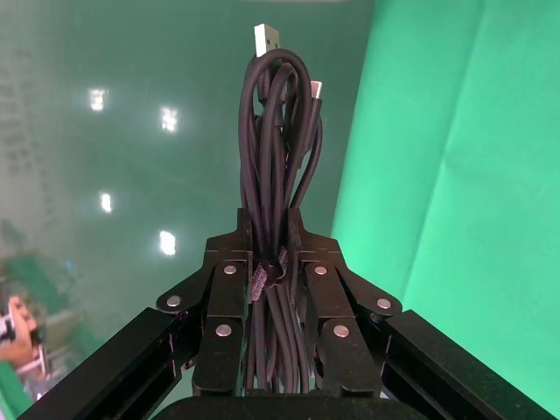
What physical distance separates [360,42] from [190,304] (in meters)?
0.408

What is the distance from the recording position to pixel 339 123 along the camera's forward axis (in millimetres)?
473

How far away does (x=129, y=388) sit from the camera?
8.4 cm

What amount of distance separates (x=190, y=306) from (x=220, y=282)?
1.3cm

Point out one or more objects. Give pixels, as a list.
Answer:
- data cable (275, 130)

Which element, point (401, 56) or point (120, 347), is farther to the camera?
point (401, 56)

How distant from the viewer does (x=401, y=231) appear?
46.4 cm

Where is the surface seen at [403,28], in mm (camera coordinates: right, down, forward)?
(130, -193, 416)

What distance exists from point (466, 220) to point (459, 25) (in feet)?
0.639

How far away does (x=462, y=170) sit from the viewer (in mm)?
407

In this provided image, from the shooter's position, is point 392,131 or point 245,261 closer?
point 245,261

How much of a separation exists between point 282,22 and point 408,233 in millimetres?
298

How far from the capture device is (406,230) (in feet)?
1.509

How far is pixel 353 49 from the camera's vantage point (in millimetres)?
440

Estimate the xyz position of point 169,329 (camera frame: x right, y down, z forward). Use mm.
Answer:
(-29, 31, 97)

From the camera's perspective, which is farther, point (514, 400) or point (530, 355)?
point (530, 355)

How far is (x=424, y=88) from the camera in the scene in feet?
1.357

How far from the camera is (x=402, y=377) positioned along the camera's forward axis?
0.100 m
